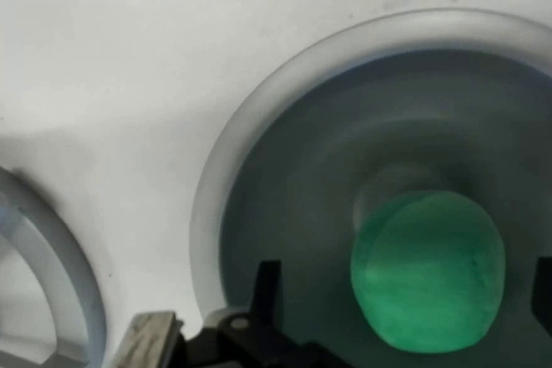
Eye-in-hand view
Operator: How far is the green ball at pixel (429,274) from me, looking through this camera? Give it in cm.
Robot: 15 centimeters
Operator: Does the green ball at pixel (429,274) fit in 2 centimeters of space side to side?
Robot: no
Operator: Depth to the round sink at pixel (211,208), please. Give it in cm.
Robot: 16 centimeters
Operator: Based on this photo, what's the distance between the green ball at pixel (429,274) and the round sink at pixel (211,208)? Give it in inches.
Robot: 3 inches
